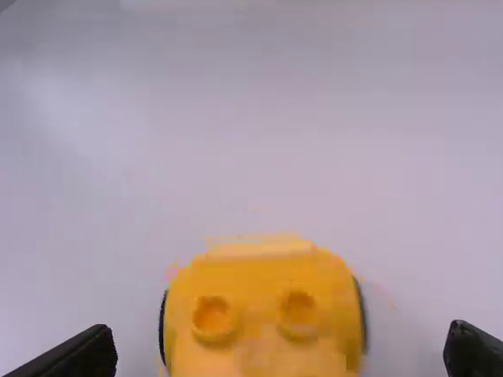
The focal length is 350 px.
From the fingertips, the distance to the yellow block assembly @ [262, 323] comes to 0.6 in.
